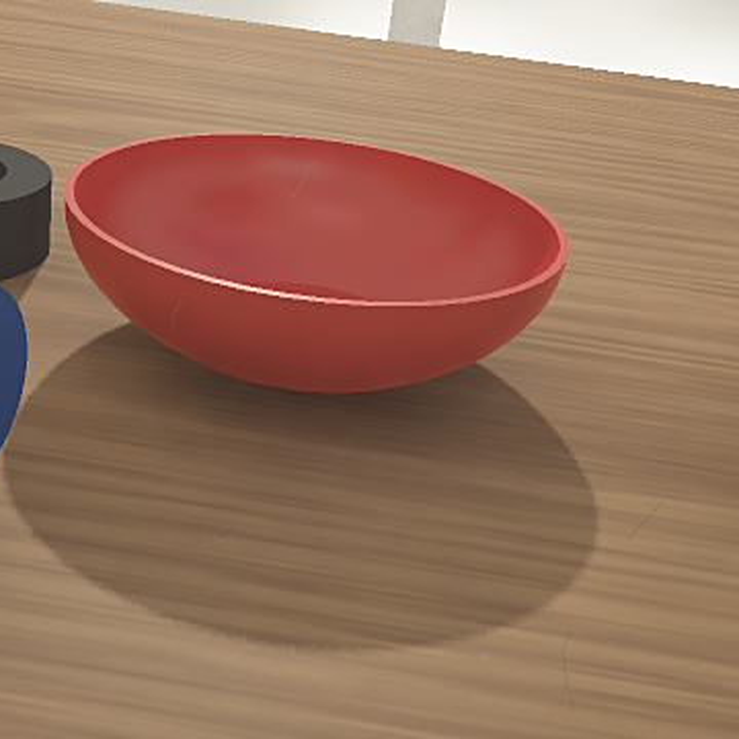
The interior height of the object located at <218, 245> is 29 mm.
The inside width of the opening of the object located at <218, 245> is 99 mm.
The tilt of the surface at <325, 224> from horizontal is 44°.
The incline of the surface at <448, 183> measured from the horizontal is 82°.
